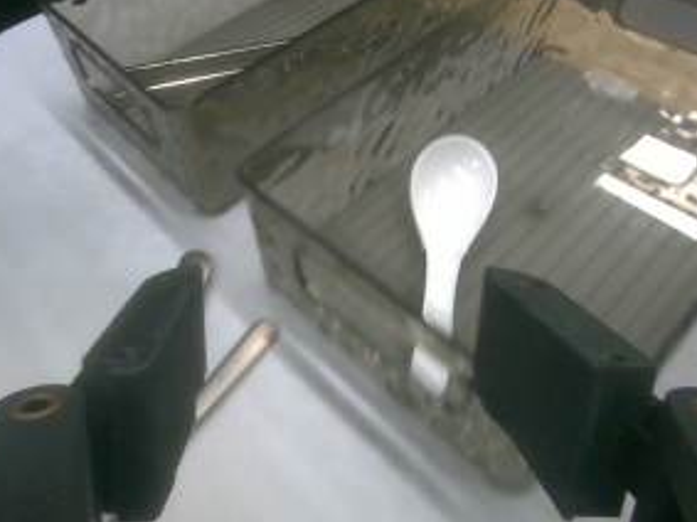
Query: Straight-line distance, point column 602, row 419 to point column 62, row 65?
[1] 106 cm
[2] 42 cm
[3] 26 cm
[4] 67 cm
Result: 2
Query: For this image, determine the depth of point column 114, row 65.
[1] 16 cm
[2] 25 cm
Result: 2
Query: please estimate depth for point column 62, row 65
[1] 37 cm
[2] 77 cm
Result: 1
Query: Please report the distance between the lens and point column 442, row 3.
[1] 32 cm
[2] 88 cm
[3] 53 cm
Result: 1
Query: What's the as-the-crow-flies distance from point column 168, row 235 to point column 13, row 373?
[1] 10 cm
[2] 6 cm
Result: 1
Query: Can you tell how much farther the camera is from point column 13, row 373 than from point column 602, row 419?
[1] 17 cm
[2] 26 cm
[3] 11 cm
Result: 1
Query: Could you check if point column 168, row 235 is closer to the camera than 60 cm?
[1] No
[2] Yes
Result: 2
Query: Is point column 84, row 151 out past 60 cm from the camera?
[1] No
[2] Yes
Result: 1
